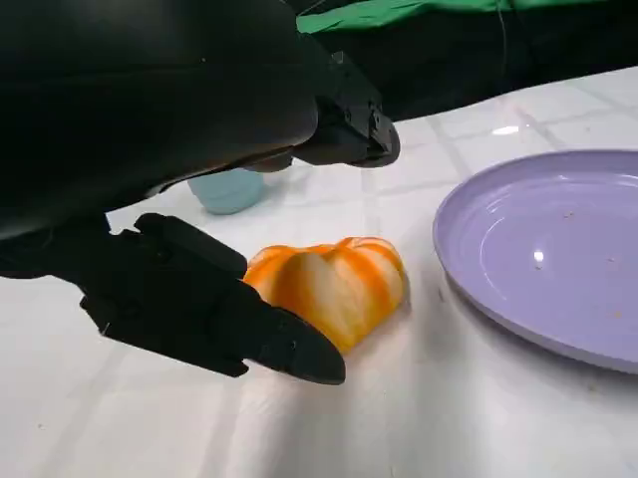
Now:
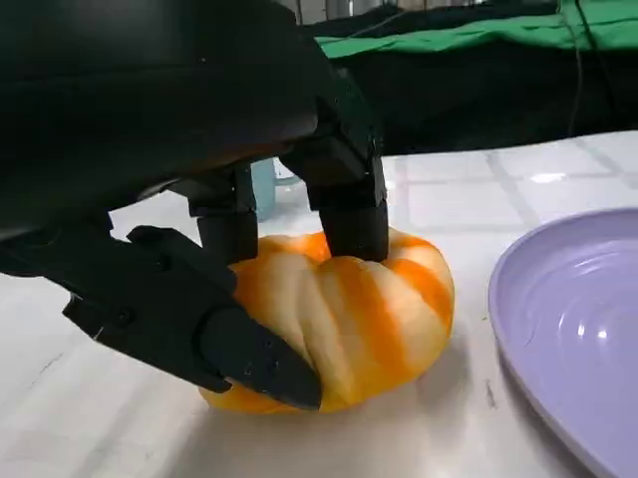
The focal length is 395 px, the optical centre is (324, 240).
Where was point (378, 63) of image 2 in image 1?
[327, 42]
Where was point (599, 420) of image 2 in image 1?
[500, 298]
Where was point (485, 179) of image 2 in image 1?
[430, 143]
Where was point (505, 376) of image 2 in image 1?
[447, 284]
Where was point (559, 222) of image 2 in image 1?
[478, 175]
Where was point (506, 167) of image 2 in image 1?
[447, 130]
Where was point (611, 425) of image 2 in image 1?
[507, 299]
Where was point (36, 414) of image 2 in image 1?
[138, 362]
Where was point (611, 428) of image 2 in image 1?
[506, 300]
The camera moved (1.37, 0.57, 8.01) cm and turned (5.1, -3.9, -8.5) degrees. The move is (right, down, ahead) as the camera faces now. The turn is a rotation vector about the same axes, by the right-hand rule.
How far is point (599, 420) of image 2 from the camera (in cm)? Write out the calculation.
Match in image 1: (500, 298)
Lens distortion: small
Corrected for the turn = (500, 298) rotated by (-5.1, 3.9, 8.5) degrees = (523, 366)
Disparity in x = 523 - 599 = -76 px
Pixels from centre = 523 - 324 = 199 px
Depth = (focal length * move right - pixels from centre * move ahead) / disparity = (395 * 1.37 - 199 * 8.01) / (-76) = (541.15 - 1593.99) / (-76) = -1052.84 / (-76) = 13.9 cm
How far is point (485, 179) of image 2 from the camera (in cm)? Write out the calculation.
Match in image 1: (430, 143)
Lens distortion: small
Corrected for the turn = (430, 143) rotated by (-5.1, 3.9, 8.5) degrees = (468, 196)
Disparity in x = 468 - 485 = -17 px
Pixels from centre = 468 - 324 = 144 px
Depth = (focal length * move right - pixels from centre * move ahead) / disparity = (395 * 1.37 - 144 * 8.01) / (-17) = (541.15 - 1153.44) / (-17) = -612.29 / (-17) = 36.0 cm
